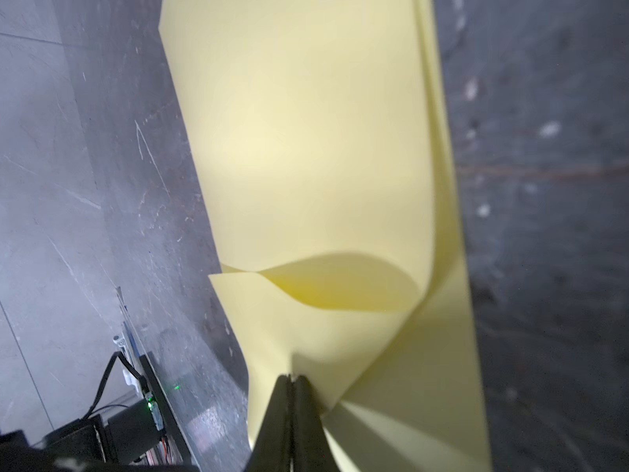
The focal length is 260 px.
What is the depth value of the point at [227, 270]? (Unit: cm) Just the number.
11.8
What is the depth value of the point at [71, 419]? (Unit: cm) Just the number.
57.2
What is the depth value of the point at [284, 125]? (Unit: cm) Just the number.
6.7
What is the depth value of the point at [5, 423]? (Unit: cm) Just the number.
49.0
